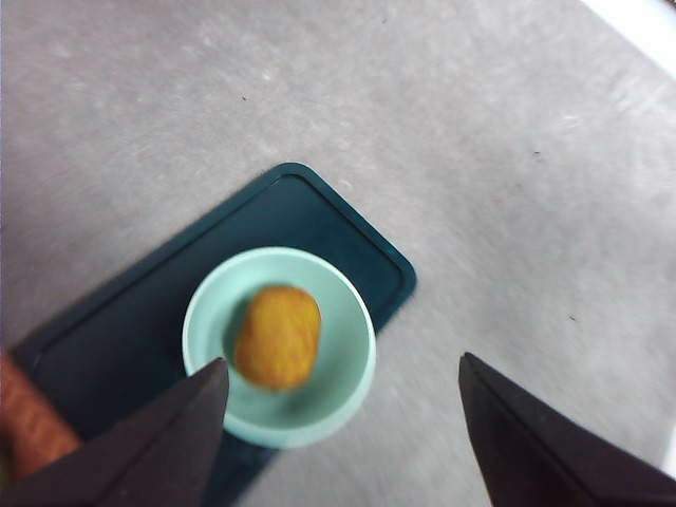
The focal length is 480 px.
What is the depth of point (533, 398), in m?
0.096
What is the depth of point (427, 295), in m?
0.419
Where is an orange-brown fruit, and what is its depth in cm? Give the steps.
Position in the image: (276, 336)
Opposite edges: (263, 388), (296, 288)
Apparent size = √((296 − 263)² + (388 − 288)²) = 105 px
Physical size ≈ 6.9 cm
Distance = focal length × physical size / apparent size = 480 × 6.9 / 105 = 31.5 cm
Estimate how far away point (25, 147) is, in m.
0.369
